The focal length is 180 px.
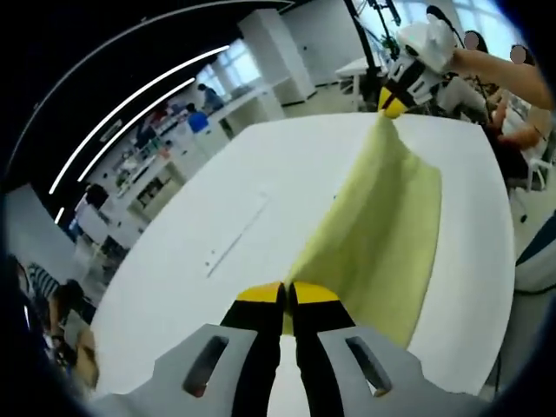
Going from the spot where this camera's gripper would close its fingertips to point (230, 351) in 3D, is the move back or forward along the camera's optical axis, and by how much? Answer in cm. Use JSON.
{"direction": "back", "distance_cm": 7.7}

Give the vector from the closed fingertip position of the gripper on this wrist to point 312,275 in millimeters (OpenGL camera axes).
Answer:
(22, -1, -3)

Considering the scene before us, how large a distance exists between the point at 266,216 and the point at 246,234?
0.198 feet

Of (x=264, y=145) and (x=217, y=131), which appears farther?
(x=217, y=131)

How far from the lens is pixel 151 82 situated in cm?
297.8

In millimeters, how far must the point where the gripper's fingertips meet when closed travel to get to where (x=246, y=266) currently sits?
242

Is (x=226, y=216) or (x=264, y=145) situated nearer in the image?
(x=226, y=216)

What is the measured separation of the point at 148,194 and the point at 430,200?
5.000 meters

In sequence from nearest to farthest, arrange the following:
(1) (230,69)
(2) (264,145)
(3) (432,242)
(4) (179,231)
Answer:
1. (3) (432,242)
2. (4) (179,231)
3. (2) (264,145)
4. (1) (230,69)

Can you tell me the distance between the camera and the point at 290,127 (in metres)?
0.749

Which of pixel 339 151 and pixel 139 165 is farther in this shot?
pixel 139 165

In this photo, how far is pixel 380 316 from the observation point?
184 mm

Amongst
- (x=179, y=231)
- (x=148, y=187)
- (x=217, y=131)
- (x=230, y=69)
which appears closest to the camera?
(x=179, y=231)

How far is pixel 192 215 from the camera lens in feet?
1.893

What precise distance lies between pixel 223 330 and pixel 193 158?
7.536 ft

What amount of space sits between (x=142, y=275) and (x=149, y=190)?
4357mm

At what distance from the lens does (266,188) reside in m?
0.499

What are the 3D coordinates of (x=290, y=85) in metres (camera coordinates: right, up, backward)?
(0.113, 2.657, -3.504)

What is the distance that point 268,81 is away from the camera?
3.674 meters

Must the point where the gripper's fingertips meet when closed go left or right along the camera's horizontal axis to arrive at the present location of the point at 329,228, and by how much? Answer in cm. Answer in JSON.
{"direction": "right", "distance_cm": 3.7}

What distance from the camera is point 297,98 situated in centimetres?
368.4

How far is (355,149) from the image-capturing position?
45.9 cm

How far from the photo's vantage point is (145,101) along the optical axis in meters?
3.753

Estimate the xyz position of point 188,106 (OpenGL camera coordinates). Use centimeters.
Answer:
(-217.5, 219.7, -328.1)

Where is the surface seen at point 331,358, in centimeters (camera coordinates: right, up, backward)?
(1.5, -5.1, -4.4)

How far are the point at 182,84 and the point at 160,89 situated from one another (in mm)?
778

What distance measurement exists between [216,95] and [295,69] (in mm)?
2056
